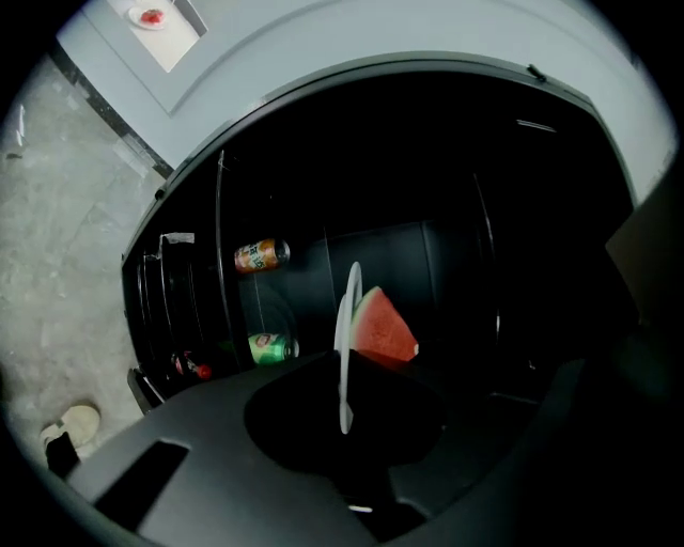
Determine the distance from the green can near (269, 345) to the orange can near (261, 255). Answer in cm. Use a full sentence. The distance separating the green can near (269, 345) and the orange can near (261, 255) is roughly 17.8 centimeters.
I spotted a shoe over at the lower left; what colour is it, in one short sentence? The shoe is a pale cream colour.
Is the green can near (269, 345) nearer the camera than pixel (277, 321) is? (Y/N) Y.
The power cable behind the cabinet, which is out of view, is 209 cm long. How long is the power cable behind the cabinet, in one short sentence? The power cable is 209 cm long.
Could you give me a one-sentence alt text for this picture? A wide-angle view into a dark compartment holding a slice of watermelon and two drink cans.
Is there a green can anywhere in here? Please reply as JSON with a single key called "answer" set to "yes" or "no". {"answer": "yes"}
